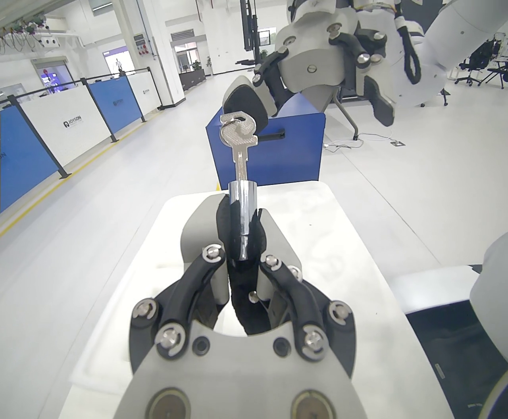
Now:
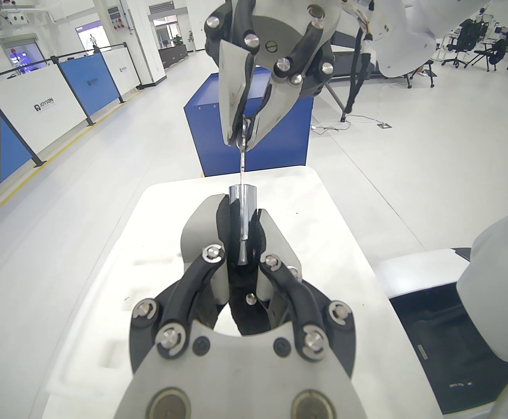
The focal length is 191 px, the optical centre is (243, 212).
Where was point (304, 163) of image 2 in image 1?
[317, 178]
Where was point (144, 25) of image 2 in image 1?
[166, 51]
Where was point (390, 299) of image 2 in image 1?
[406, 315]
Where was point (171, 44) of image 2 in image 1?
[190, 69]
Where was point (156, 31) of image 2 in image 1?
[177, 57]
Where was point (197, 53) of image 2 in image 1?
[214, 77]
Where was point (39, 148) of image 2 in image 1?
[65, 161]
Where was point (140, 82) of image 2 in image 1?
[161, 103]
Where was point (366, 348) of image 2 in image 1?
[379, 355]
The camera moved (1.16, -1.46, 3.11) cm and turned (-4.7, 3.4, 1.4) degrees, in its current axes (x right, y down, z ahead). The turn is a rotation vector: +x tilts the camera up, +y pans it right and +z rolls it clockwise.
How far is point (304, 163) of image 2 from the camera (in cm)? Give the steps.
Same point in image 1: (317, 178)
Lens distortion: small
Corrected for the turn = (317, 178) rotated by (4.7, -3.4, -1.4) degrees = (304, 161)
Parallax in y = 161 - 163 = -2 px, too small to triangulate
Depth ≈ 72.2 cm
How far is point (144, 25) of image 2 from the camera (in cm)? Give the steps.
Same point in image 1: (166, 51)
Lens distortion: too large to triangulate
Depth ≈ 441.5 cm
